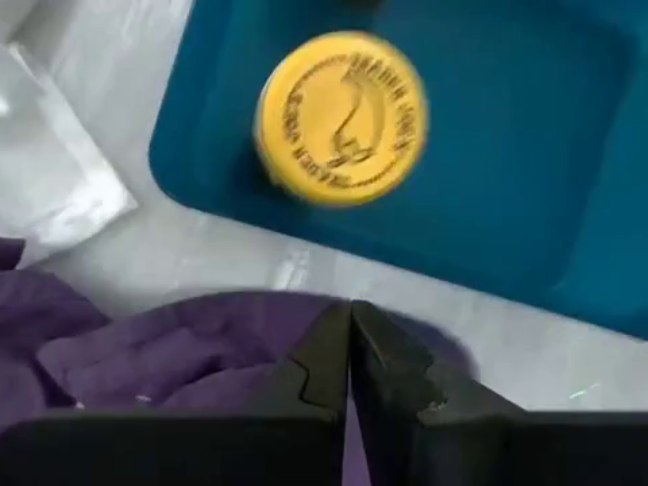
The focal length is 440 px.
pixel <188, 177> distance from lens ... 22.5 centimeters.
depth separation pixel <56, 118> to pixel <482, 316> ... 6.9 centimeters.
estimated 3D distance, pixel <482, 316> to pixel <49, 161> ... 25.7 centimeters.
